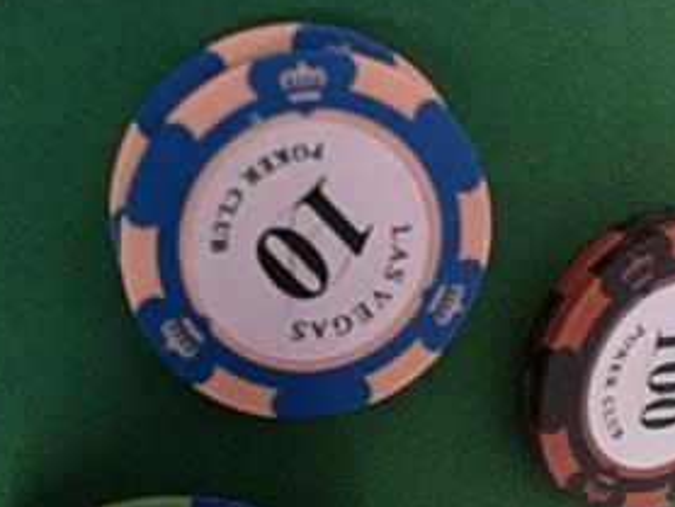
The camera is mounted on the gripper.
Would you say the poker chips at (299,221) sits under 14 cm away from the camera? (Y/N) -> Y
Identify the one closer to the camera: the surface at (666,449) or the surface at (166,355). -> surface at (166,355)
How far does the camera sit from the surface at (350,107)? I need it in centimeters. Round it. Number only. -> 9
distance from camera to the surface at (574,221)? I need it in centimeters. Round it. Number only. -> 10
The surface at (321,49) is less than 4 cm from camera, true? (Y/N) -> N
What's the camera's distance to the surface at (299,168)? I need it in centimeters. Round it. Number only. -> 9
